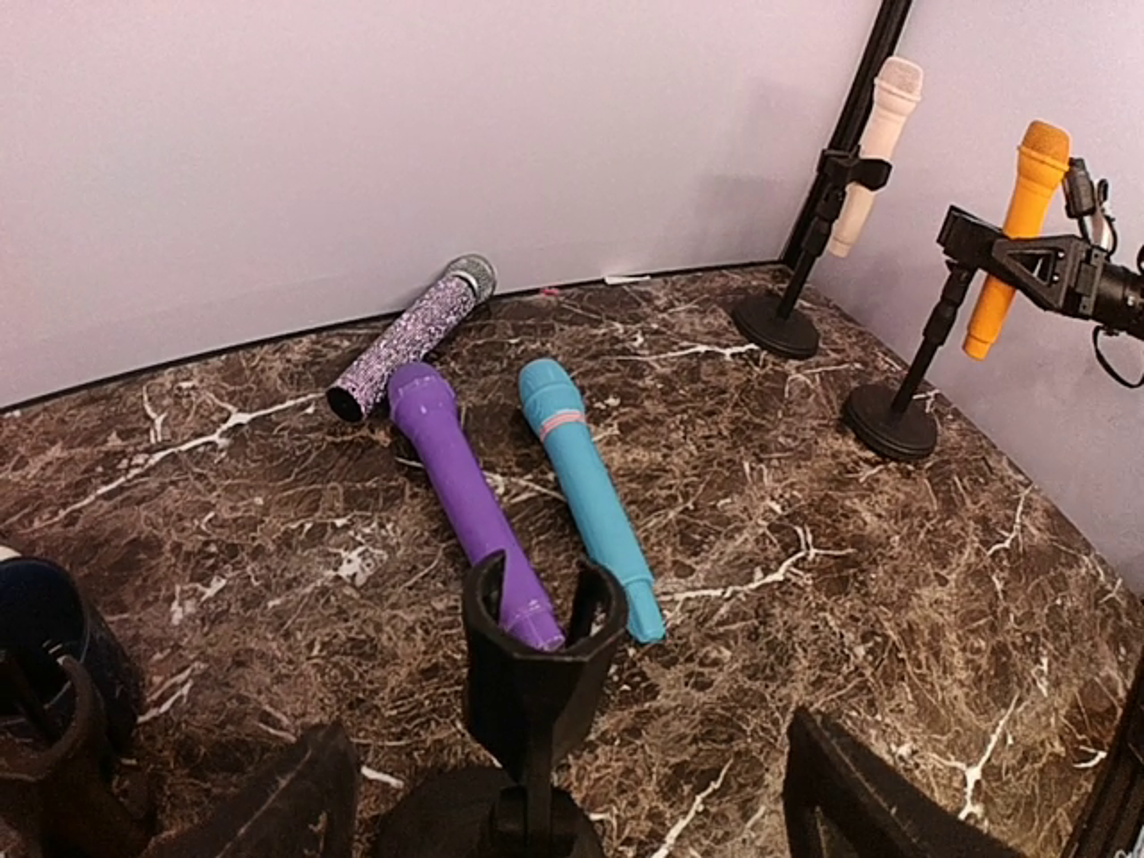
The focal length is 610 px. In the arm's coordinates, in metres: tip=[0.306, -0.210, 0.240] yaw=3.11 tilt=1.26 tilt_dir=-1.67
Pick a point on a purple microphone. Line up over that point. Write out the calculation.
Purple microphone: pixel (422, 401)
Going straight down, the gripper lands at: (535, 804)
Offset right in the image ~ -0.063 m
Offset up in the image ~ 0.293 m
Image right, in the arm's axes = (cos(yaw), sin(yaw)) = (cos(3.11), sin(3.11)) = (-1.000, 0.032)
Image up, in the arm's axes = (-sin(yaw), cos(yaw)) = (-0.032, -1.000)
Move = offset right * image right + offset up * image up = -0.063 * (-1.000, 0.032) + 0.293 * (-0.032, -1.000) = (0.054, -0.295) m
Target = tip + move = (0.306, -0.210) + (0.054, -0.295) = (0.360, -0.505) m
Length of the move = sqrt(0.054**2 + (-0.295)**2) = 0.300 m
Already lined up (within 0.02 m)? 0.300 >= 0.02, so no
